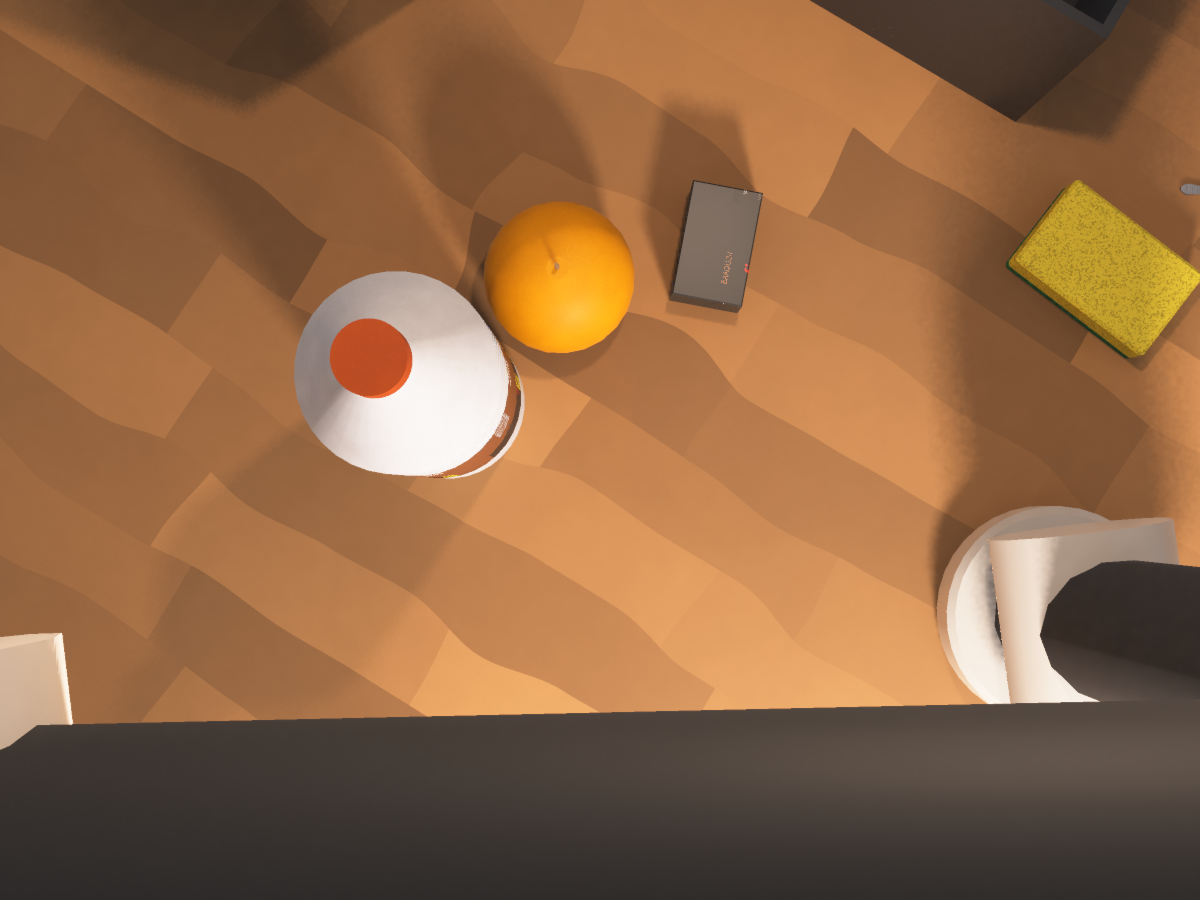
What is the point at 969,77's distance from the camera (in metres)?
0.905

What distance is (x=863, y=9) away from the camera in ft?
2.947

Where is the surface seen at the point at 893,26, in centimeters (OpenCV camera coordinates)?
(16.4, -23.7, 89.7)

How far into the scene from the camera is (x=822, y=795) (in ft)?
0.943

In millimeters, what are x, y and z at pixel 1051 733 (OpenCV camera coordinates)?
(82, 51, 290)

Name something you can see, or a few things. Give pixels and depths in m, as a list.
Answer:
- sponge (1104, 270): 0.900 m
- bottle (407, 379): 0.631 m

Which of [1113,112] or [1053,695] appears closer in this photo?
[1053,695]

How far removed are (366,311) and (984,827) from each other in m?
0.429

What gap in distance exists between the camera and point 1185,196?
92.8cm

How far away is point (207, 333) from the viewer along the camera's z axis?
92.8 cm

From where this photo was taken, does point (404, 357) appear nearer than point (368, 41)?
Yes

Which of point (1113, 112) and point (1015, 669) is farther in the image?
point (1113, 112)

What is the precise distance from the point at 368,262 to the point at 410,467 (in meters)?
0.271

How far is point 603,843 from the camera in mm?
291

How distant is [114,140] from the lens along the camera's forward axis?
3.056ft

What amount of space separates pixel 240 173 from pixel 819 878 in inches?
28.92

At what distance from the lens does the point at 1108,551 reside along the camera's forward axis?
0.783 meters

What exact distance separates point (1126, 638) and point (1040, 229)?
0.301 m
